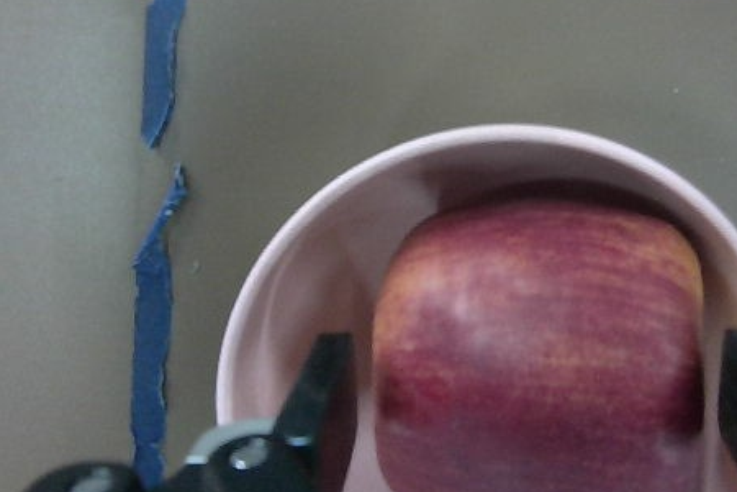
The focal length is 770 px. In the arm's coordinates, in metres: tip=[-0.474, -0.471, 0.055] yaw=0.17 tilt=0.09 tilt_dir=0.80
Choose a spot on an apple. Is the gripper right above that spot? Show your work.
Apple: pixel (539, 399)
Where the gripper would land: (536, 370)
Offset right in the image ~ -0.001 m
Offset up in the image ~ 0.003 m
Image right, in the arm's axes = (cos(yaw), sin(yaw)) = (cos(0.17), sin(0.17)) = (0.986, 0.169)
Image up, in the arm's axes = (-sin(yaw), cos(yaw)) = (-0.169, 0.986)
Move = offset right * image right + offset up * image up = -0.001 * (0.986, 0.169) + 0.003 * (-0.169, 0.986) = (-0.001, 0.003) m
Target = tip + move = (-0.474, -0.471) + (-0.001, 0.003) = (-0.475, -0.468) m
Length of the move = sqrt((-0.001)**2 + 0.003**2) = 0.003 m
Lined up (within 0.02 m)? 0.003 < 0.02, so yes
